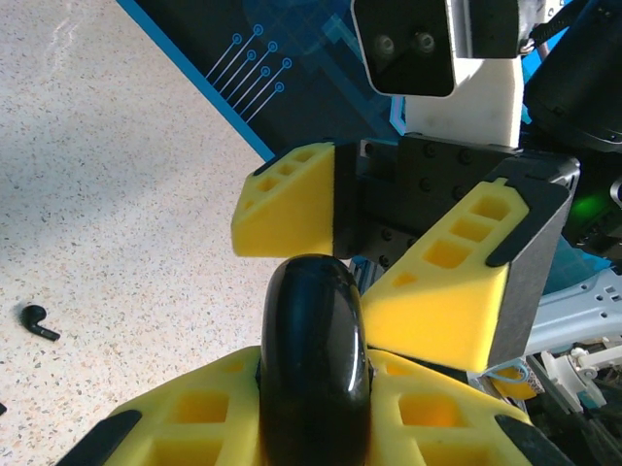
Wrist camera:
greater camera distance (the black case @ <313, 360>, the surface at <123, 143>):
surface at <123, 143>
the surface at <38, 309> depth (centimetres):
27
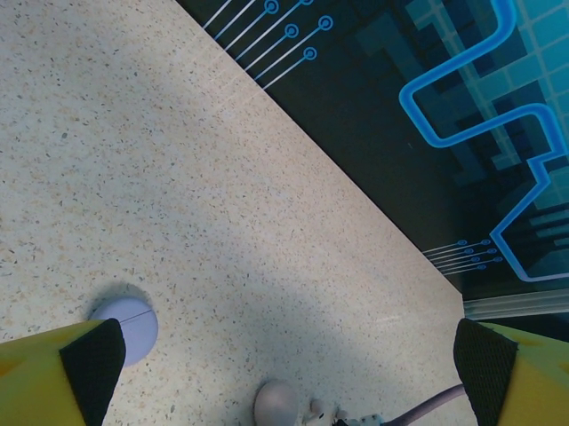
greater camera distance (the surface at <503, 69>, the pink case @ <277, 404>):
surface at <503, 69>
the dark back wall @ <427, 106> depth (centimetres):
48
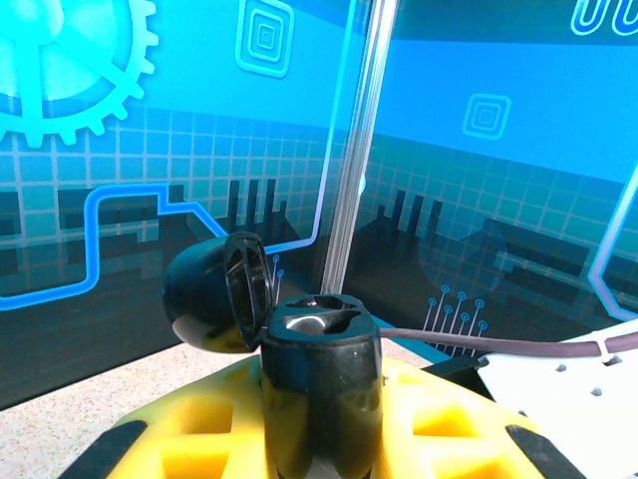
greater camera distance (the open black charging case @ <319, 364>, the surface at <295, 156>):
surface at <295, 156>
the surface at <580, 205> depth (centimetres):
63
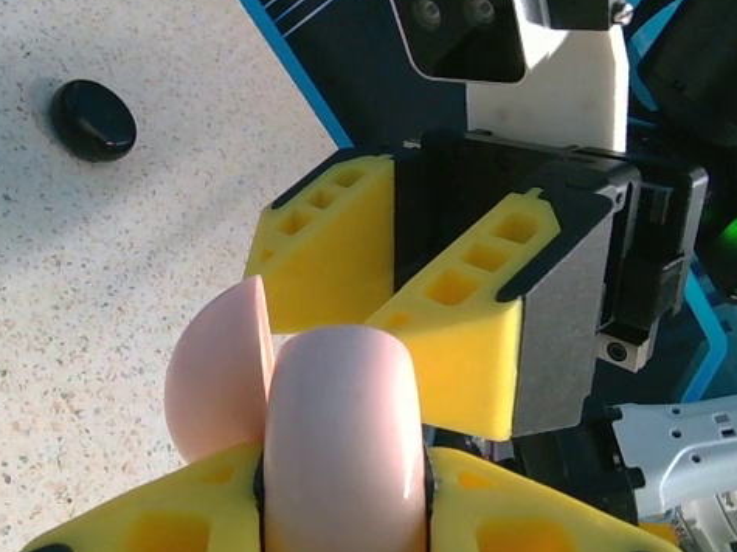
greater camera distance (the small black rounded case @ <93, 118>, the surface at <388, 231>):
small black rounded case @ <93, 118>
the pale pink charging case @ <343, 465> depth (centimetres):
7
